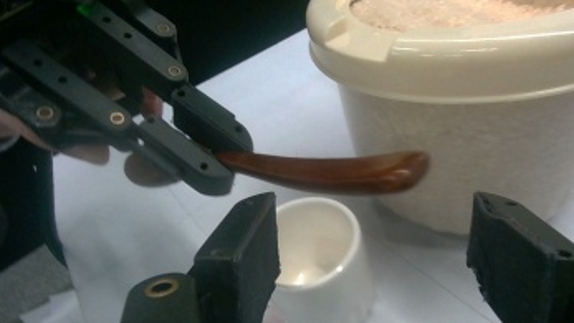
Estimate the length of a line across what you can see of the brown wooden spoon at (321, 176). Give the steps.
Actual size: about 1.0 cm
Endpoints: (321, 160), (322, 192)
Apparent size = sqrt((322 - 321)^2 + (192 - 160)^2) = 32 px
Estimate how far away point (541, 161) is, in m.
0.185
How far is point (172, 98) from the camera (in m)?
0.149
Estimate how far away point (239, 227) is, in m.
0.080
